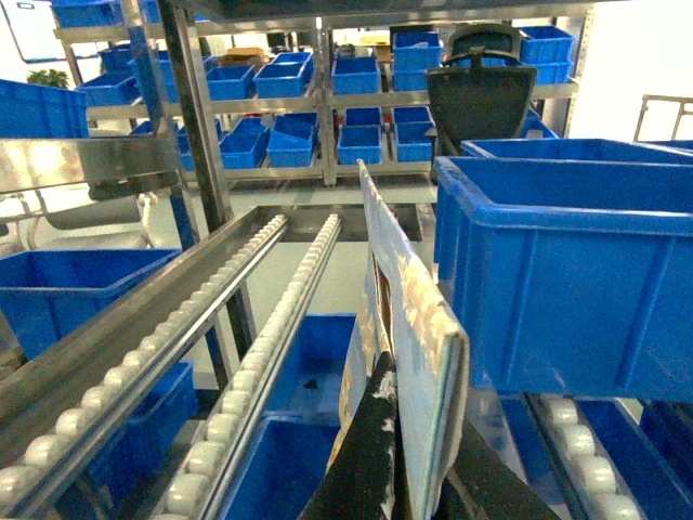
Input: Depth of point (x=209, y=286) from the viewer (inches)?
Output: 29.3 in, roughly.
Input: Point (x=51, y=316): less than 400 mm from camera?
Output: no
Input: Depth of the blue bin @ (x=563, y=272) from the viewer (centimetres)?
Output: Around 35.2 cm.
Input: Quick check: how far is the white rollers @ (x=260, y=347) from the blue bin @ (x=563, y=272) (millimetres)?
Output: Just about 370 mm.
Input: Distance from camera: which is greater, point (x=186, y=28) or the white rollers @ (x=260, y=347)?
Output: Point (x=186, y=28) is further away.
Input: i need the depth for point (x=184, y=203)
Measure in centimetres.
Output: 99.1 cm or so.
